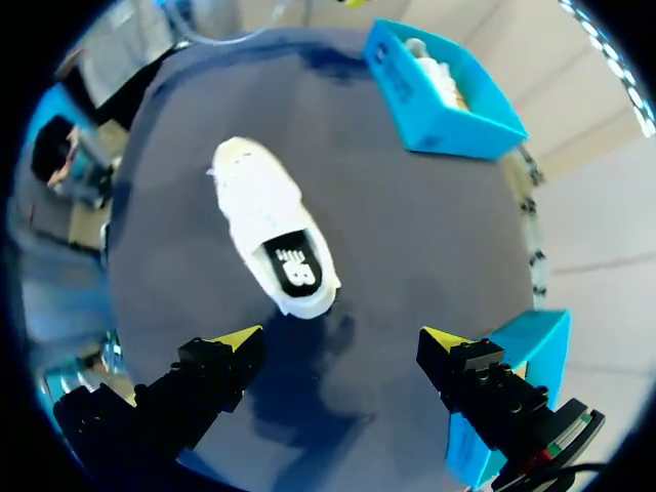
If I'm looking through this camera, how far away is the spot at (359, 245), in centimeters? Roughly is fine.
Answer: roughly 34 centimeters
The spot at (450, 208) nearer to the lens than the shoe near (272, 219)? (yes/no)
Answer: no
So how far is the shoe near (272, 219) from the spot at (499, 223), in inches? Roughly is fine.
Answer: roughly 19 inches
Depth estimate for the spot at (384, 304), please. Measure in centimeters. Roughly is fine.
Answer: roughly 33 centimeters
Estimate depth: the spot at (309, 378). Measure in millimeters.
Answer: roughly 291 millimeters
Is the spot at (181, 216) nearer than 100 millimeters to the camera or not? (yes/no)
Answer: no
